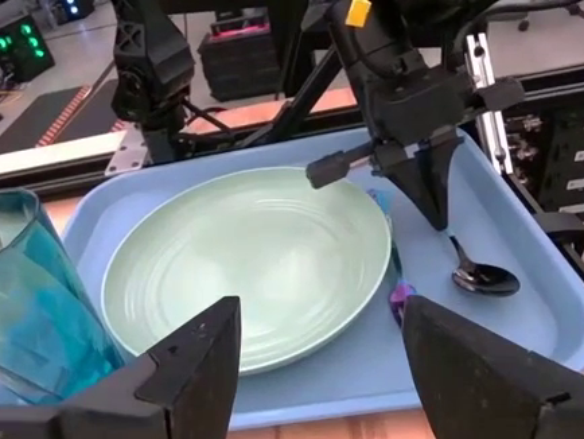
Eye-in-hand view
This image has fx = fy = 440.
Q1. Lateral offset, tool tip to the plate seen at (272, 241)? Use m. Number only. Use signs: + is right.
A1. -0.021

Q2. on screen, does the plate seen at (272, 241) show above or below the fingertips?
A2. above

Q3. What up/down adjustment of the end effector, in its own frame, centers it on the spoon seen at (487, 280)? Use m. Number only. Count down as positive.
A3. 0.080

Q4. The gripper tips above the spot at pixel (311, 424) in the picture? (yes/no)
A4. yes

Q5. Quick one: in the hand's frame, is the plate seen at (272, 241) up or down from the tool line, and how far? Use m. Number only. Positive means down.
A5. 0.082

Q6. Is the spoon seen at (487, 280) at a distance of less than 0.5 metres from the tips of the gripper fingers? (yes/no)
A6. yes

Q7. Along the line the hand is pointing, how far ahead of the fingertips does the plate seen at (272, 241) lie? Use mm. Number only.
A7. 297

